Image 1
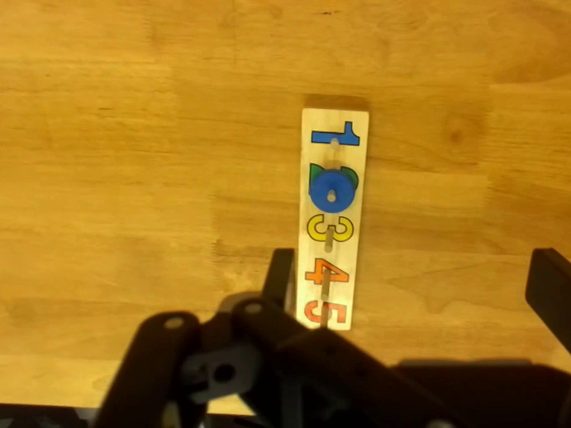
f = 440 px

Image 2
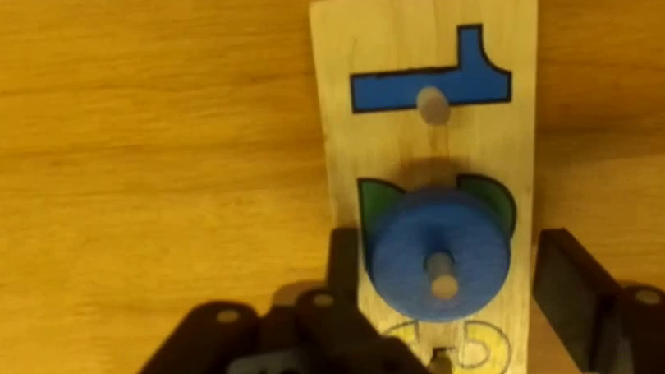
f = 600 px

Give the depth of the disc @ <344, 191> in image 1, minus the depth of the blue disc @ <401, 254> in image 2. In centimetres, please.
20.6 cm
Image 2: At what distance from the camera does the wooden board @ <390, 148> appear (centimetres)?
15.6 cm
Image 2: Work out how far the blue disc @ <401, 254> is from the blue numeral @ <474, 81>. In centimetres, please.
4.7 cm
